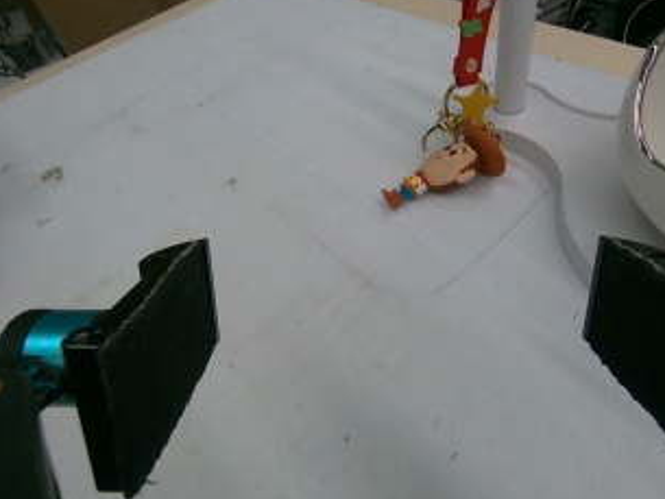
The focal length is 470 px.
closer to camera: the spot at pixel 162,96 or the small cowboy figure keychain at 450,168?
Options: the spot at pixel 162,96 | the small cowboy figure keychain at 450,168
the small cowboy figure keychain at 450,168

closer to camera: the spot at pixel 295,79 or the red strap at 472,18?
Options: the spot at pixel 295,79 | the red strap at 472,18
the red strap at 472,18

closer to camera: the spot at pixel 626,223 or the spot at pixel 591,116?
Options: the spot at pixel 591,116 | the spot at pixel 626,223
the spot at pixel 626,223

closer to camera: the spot at pixel 162,308 or the spot at pixel 517,20?
Options: the spot at pixel 162,308 | the spot at pixel 517,20
the spot at pixel 162,308

Estimate depth: the spot at pixel 83,105.
Options: 35.5 inches | 17.1 inches | 73.7 inches
17.1 inches

